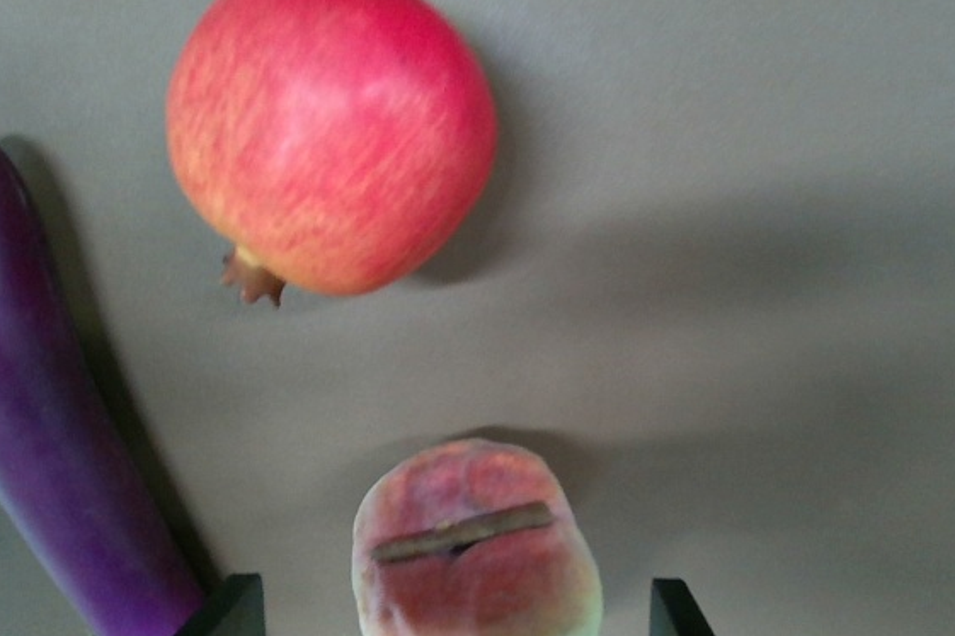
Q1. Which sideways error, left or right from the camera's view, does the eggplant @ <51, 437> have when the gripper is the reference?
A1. left

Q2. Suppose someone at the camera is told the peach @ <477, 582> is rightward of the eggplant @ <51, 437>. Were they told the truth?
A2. yes

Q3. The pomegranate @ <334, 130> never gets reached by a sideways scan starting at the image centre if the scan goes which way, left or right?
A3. right

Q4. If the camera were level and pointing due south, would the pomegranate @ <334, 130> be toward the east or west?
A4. east

